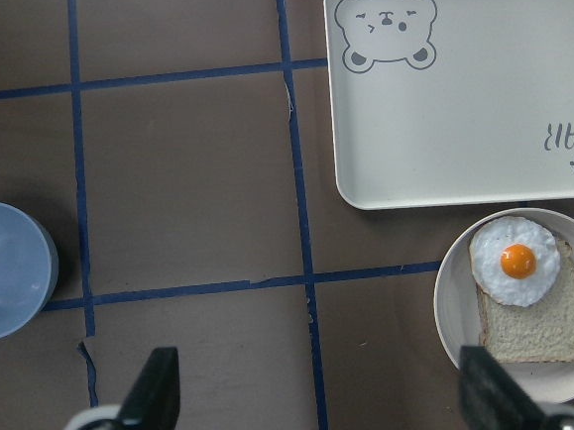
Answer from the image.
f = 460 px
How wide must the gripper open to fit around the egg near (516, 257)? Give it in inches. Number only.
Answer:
3.6
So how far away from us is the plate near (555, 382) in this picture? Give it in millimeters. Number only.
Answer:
471
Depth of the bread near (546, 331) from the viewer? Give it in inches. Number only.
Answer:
18.5
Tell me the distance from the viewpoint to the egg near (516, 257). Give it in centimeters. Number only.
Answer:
46.0
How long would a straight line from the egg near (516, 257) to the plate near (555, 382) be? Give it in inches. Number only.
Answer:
5.5
